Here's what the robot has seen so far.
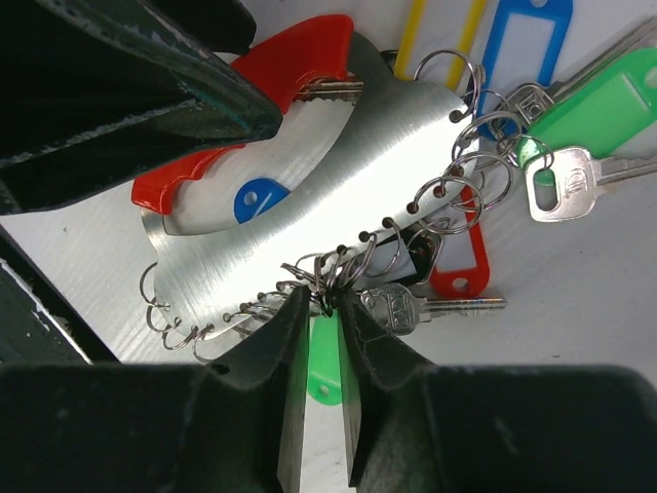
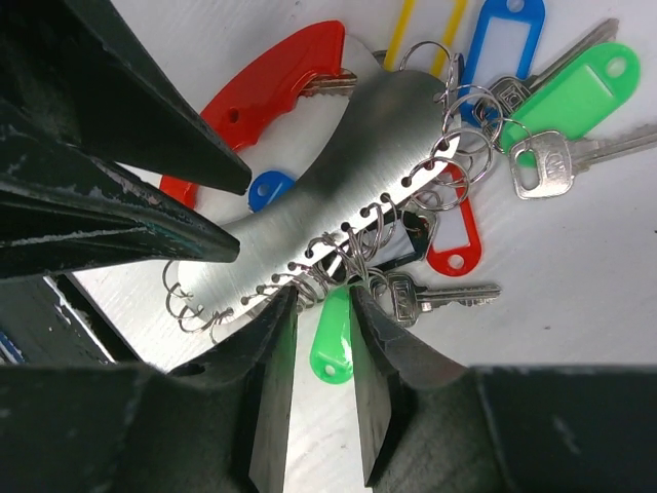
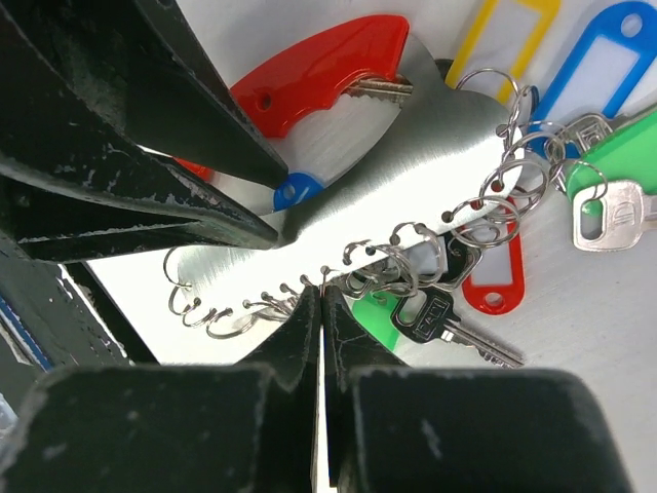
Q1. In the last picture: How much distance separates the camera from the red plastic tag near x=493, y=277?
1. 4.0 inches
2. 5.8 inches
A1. 2

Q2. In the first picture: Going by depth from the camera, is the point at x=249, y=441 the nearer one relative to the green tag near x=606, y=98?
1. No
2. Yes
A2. 2

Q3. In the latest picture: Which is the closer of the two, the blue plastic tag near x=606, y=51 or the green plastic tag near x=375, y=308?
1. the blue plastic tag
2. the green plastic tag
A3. 1

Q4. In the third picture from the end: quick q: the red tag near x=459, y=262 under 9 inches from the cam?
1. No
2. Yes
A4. 2

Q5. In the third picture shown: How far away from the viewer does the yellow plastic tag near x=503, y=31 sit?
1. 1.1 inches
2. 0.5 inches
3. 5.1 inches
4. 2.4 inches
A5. 3

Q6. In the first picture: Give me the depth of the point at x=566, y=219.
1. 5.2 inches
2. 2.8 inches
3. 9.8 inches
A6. 1

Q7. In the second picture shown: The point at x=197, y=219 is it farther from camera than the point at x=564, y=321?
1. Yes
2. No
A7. 2

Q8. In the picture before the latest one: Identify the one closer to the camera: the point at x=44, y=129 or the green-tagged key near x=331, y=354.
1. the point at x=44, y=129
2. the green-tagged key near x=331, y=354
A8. 1

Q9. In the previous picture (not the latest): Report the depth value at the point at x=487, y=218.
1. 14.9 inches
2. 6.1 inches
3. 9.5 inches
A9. 2

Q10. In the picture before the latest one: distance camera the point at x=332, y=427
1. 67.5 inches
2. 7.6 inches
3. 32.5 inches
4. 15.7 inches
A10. 2

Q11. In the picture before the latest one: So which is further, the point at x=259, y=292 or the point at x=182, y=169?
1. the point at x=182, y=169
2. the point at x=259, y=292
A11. 2

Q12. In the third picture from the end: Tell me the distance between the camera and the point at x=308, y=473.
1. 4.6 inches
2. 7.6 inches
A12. 2

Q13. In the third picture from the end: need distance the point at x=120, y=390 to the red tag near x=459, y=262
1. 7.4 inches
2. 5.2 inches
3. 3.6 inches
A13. 2

